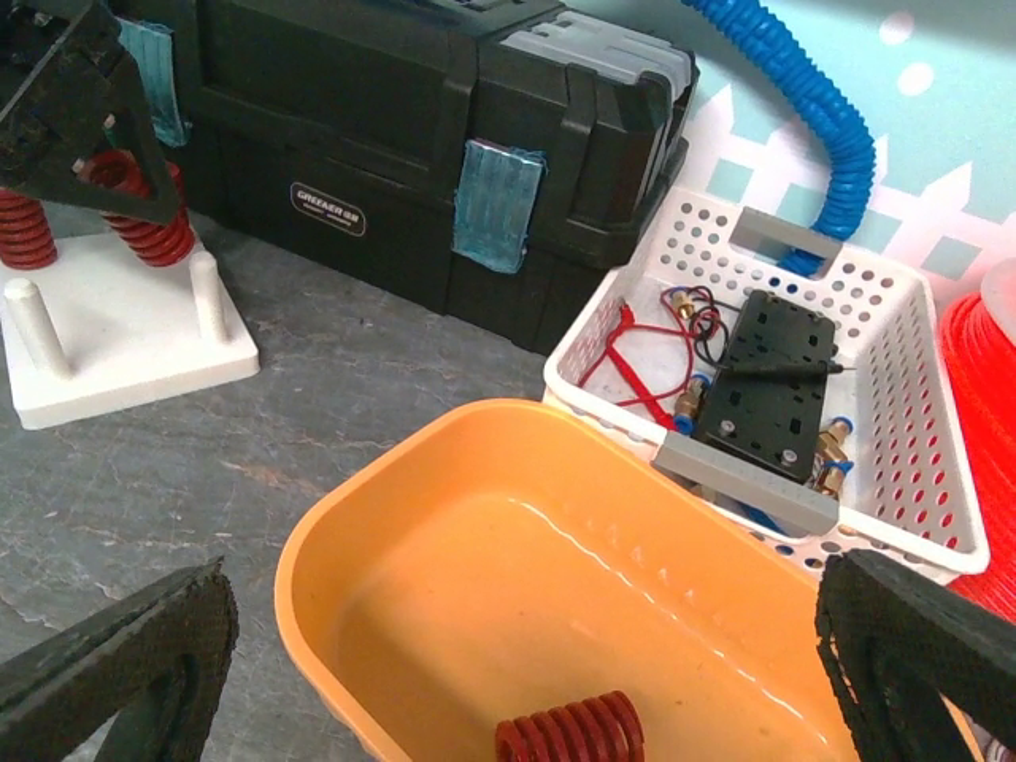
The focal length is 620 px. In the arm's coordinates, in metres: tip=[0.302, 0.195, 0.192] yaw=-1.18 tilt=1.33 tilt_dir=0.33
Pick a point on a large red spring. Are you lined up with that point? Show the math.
Large red spring: pixel (161, 246)
Where the gripper would land, going straight down: below the picture
Error right in the picture ≈ -0.158 m
Error up in the picture ≈ 0.220 m
Picture right, in the arm's axes = (cos(yaw), sin(yaw)) = (cos(-1.18), sin(-1.18)) = (0.381, -0.925)
Picture up, in the arm's axes = (-sin(yaw), cos(yaw)) = (0.925, 0.381)
Move = error right × picture right + error up × picture up = -0.158 × (0.381, -0.925) + 0.220 × (0.925, 0.381) = (0.143, 0.230) m
New position = tip + move = (0.302, 0.195) + (0.143, 0.230) = (0.445, 0.425) m
Distance to move = √(0.143² + 0.230²) = 0.271 m
Lined up (within 0.02 m)? 0.271 ≥ 0.02, so no
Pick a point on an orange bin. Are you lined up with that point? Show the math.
Orange bin: pixel (505, 570)
Where the gripper would land, going straight down: below the picture
Error right in the picture ≈ 0.032 m
Error up in the picture ≈ 0.115 m
Picture right, in the arm's axes = (cos(yaw), sin(yaw)) = (cos(-1.18), sin(-1.18)) = (0.381, -0.925)
Picture up, in the arm's axes = (-sin(yaw), cos(yaw)) = (0.925, 0.381)
Move = error right × picture right + error up × picture up = 0.032 × (0.381, -0.925) + 0.115 × (0.925, 0.381) = (0.119, 0.014) m
New position = tip + move = (0.302, 0.195) + (0.119, 0.014) = (0.421, 0.209) m
Distance to move = √(0.119² + 0.014²) = 0.120 m
Lined up (within 0.02 m)? 0.120 ≥ 0.02, so no
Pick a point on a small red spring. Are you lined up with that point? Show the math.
Small red spring: pixel (597, 729)
Where the gripper would land, going straight down: below the picture
Error right in the picture ≈ 0.062 m
Error up in the picture ≈ 0.036 m
Picture right, in the arm's axes = (cos(yaw), sin(yaw)) = (cos(-1.18), sin(-1.18)) = (0.381, -0.925)
Picture up, in the arm's axes = (-sin(yaw), cos(yaw)) = (0.925, 0.381)
Move = error right × picture right + error up × picture up = 0.062 × (0.381, -0.925) + 0.036 × (0.925, 0.381) = (0.057, -0.044) m
New position = tip + move = (0.302, 0.195) + (0.057, -0.044) = (0.359, 0.151) m
Distance to move = √(0.057² + (-0.044)²) = 0.072 m
Lined up (within 0.02 m)? 0.072 ≥ 0.02, so no
